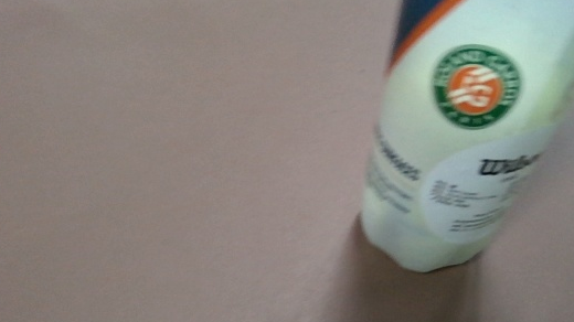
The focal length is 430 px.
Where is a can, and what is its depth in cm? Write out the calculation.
Position in the image: (480, 130)
Opposite edges: (398, 20), (557, 117)
Apparent size = √((557 - 398)² + (117 - 20)²) = 186 px
Actual size ≈ 6.2 cm
Depth = focal length × actual size / apparent size = 430 × 6.2 / 186 = 14.3 cm
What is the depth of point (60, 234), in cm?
21.6
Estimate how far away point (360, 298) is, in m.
0.212
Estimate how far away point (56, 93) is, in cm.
27.9
